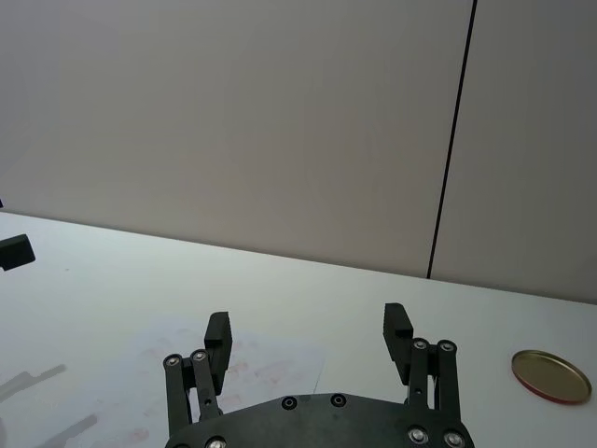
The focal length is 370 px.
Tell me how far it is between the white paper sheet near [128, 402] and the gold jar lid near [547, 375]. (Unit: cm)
About 40.9 cm.
